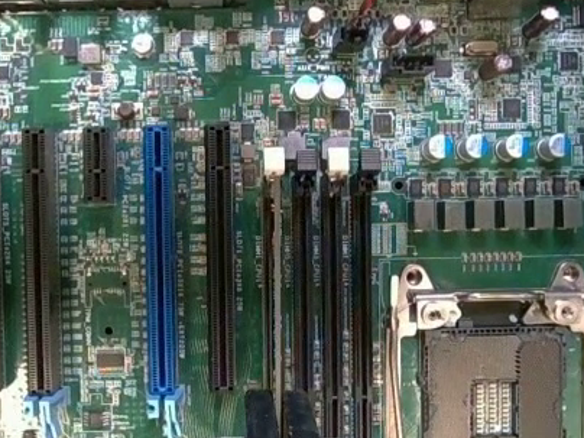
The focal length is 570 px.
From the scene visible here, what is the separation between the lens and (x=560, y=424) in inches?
8.11

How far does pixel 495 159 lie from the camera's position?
208 millimetres

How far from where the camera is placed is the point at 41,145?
17.9 centimetres

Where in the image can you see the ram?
[276, 286]

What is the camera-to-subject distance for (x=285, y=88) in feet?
0.66

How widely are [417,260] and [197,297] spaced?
7.7 cm

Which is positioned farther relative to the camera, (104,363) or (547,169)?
(547,169)

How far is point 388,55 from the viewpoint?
0.20 meters

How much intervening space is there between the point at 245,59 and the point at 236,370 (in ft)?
0.35

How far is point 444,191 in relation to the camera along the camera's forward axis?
0.20m

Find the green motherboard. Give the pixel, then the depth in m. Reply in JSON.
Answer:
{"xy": [133, 68], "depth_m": 0.194}

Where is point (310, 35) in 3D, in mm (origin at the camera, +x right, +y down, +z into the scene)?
(6, -63, 199)

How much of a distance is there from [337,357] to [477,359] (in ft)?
0.16

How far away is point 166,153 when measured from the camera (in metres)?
0.19

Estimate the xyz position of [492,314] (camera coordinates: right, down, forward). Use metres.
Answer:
(0.069, 0.033, 0.205)

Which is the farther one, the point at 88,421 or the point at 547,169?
the point at 547,169

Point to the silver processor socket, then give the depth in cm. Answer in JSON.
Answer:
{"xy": [493, 393], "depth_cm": 20.4}

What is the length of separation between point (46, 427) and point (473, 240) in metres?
0.16

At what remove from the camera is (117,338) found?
189 mm
